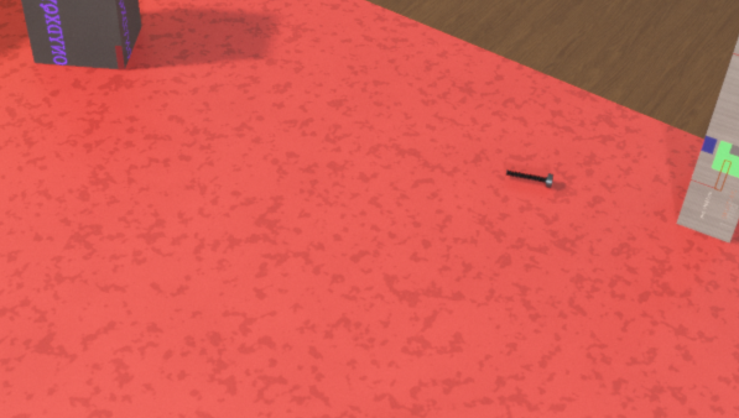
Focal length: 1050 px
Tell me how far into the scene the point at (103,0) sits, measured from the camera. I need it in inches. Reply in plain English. From the lens, the point at (103,0) is about 33.2 inches away.
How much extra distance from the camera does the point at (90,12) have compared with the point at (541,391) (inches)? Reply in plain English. From the viewpoint, the point at (90,12) is farther than the point at (541,391) by approximately 7.4 inches.
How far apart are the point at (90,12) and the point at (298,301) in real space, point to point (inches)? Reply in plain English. The point at (90,12) and the point at (298,301) sit about 12.4 inches from each other.
